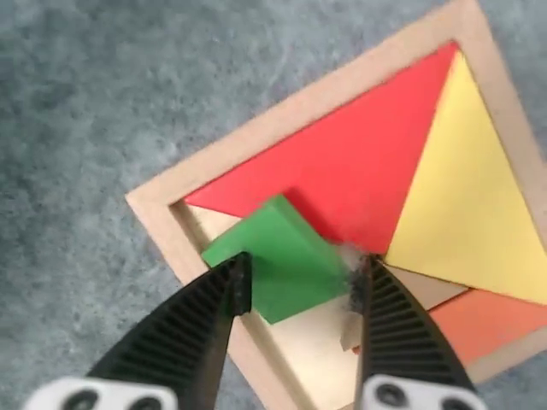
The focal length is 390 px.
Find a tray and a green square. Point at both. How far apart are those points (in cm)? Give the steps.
Tray: pixel (163, 214), depth ≈ 12.6 cm
Green square: pixel (282, 266), depth ≈ 12.6 cm
Difference across the image ≈ 4.2 cm
Depth difference = 12.6 - 12.6 = 0.0 cm
Straight-line distance = √(difference across the image² + depth difference²) = √(4.2² + 0.0²) = 4.2 cm
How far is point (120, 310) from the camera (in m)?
0.141
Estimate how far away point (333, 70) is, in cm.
12.5
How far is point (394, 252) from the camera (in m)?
0.132
